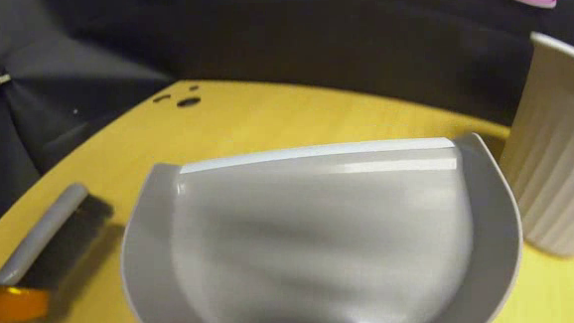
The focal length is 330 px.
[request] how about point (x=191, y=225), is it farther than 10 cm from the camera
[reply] Yes.
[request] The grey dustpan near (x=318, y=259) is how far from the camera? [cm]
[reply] Somewhere near 16 cm.
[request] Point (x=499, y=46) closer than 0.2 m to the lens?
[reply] No.
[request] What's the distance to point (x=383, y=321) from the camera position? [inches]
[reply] That's 5 in.
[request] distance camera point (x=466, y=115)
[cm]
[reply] I'd estimate 58 cm.
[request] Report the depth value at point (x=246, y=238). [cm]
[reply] It's roughly 17 cm from the lens.
